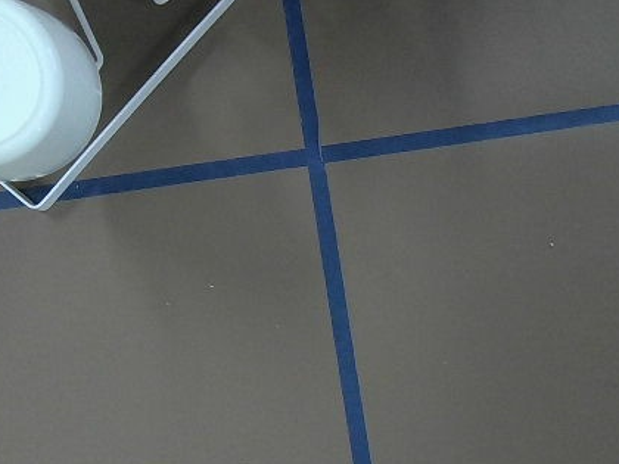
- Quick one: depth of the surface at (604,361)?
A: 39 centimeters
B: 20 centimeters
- A
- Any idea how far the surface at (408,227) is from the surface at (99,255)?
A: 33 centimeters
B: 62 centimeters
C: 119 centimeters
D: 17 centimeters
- D
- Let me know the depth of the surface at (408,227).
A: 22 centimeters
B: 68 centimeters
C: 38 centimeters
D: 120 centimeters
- C
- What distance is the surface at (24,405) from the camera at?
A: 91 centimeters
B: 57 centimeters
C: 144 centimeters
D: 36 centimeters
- D
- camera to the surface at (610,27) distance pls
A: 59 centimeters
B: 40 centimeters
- B
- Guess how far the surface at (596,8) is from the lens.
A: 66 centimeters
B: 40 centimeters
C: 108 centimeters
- B
